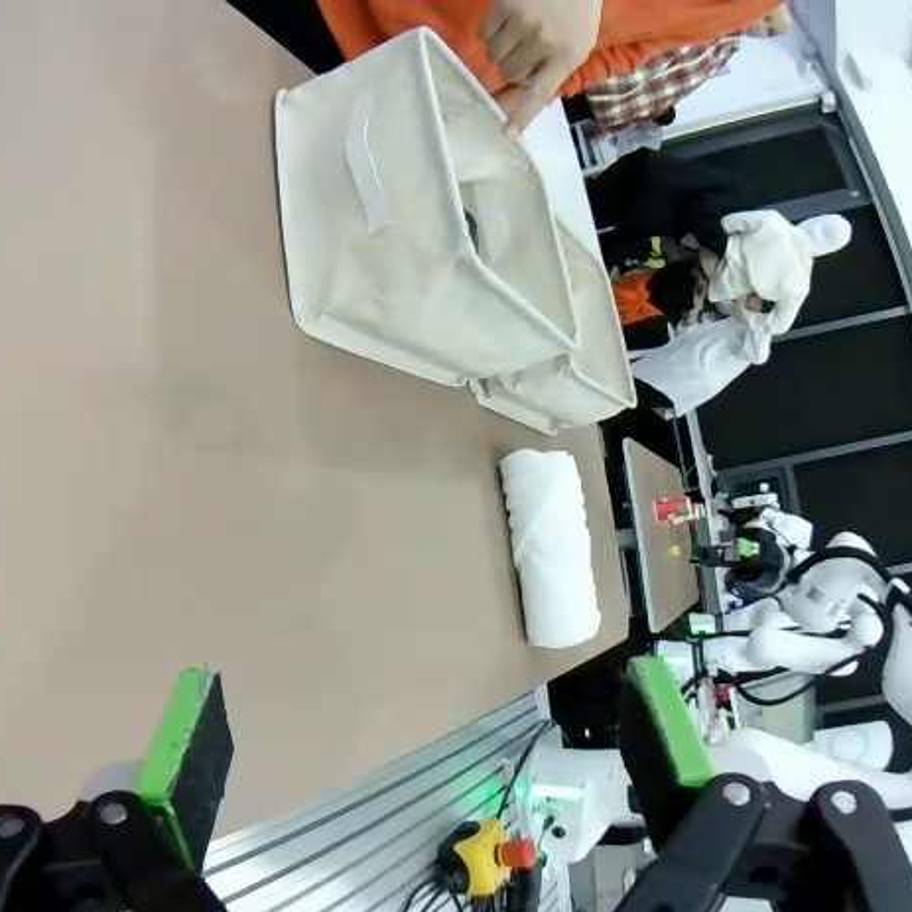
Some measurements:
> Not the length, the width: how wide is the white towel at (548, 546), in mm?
Around 87 mm across.
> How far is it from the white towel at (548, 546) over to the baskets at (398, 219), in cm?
My estimate is 39.9 cm.
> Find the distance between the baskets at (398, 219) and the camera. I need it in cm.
45.3 cm, roughly.
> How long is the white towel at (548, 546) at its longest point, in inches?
Best guess, 8.2 in.
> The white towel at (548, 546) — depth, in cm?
About 73.4 cm.
